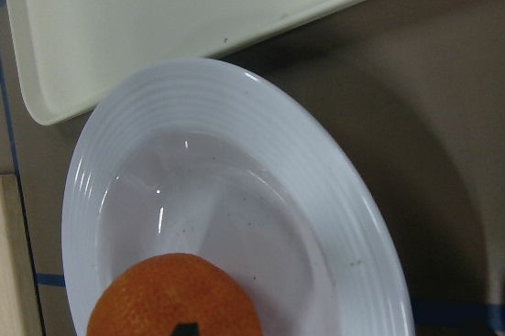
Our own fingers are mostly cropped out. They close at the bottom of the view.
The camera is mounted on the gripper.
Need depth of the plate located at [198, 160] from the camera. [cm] 20.6 centimeters.
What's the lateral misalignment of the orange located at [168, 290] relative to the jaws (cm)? Left 6.4 centimeters.
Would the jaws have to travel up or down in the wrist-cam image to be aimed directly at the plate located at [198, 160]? Up.
